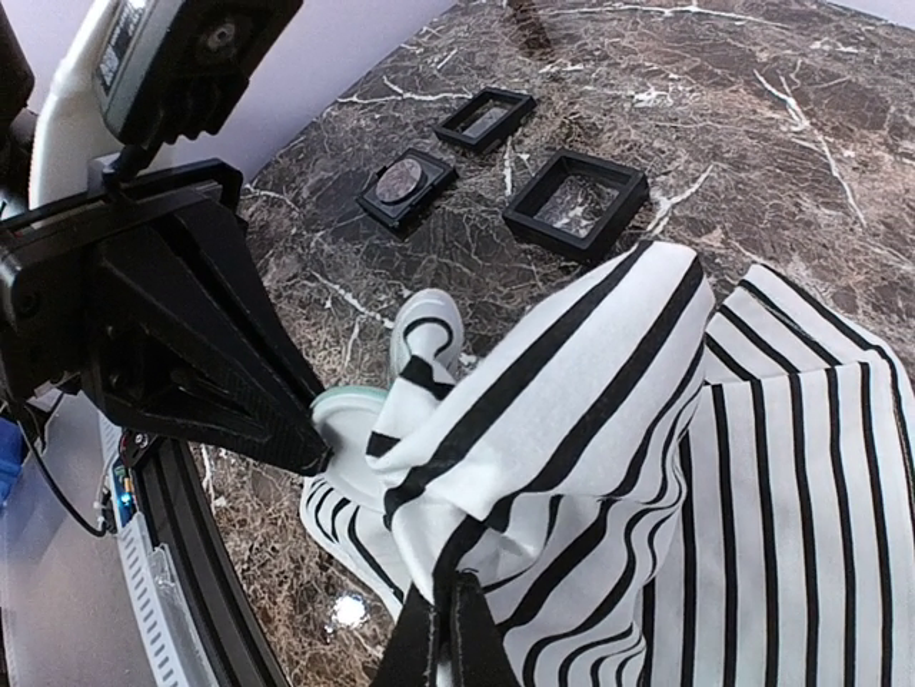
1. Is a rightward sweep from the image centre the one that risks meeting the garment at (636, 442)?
Yes
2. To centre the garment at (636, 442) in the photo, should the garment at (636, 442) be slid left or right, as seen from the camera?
Left
